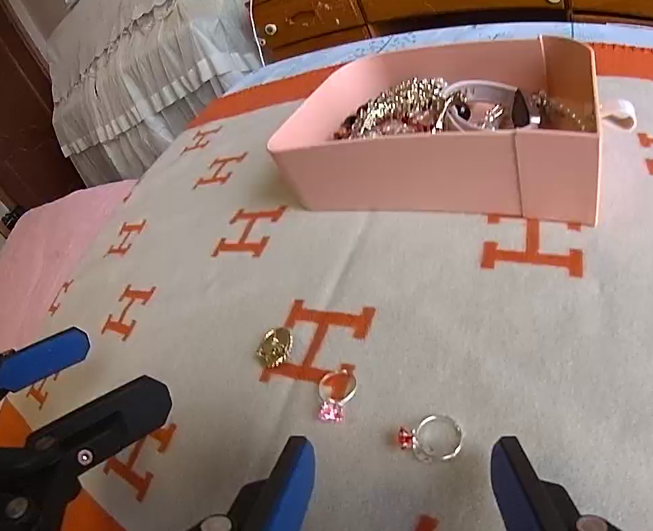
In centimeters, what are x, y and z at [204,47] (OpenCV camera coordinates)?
(-39.5, -67.2, 111.9)

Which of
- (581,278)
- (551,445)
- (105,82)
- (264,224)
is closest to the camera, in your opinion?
(551,445)

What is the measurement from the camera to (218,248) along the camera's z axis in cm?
27.1

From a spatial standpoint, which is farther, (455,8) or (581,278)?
(455,8)

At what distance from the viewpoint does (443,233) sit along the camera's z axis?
193 millimetres

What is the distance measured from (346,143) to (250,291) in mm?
93

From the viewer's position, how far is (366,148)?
19.4cm

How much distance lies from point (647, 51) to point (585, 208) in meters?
0.254

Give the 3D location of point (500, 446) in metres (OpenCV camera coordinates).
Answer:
(0.046, 0.048, 0.096)

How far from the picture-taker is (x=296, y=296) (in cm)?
20.7

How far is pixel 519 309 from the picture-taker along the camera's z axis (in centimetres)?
15.0

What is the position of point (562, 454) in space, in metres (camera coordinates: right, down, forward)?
(0.075, 0.059, 0.107)

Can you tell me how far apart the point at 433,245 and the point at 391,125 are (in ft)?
0.293

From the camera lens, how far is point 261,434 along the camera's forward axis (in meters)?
0.163

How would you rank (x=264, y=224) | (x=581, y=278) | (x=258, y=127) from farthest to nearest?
(x=258, y=127) > (x=264, y=224) > (x=581, y=278)

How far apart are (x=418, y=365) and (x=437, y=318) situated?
2.2 centimetres

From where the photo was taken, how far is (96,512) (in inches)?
6.89

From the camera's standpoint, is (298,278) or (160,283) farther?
(160,283)

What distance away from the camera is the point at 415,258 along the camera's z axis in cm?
19.0

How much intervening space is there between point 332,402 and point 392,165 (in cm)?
11.3

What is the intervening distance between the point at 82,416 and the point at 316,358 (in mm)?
101

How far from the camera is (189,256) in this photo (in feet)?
0.926

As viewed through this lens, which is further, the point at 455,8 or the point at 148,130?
the point at 148,130
